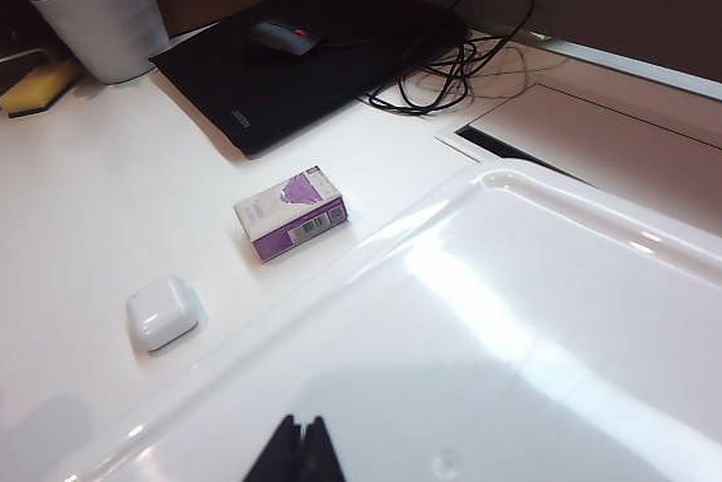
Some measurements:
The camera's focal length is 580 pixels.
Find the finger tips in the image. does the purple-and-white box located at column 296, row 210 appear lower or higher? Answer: Higher.
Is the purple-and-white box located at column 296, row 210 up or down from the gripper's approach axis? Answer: Down.
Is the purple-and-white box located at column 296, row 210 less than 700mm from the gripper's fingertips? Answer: Yes.
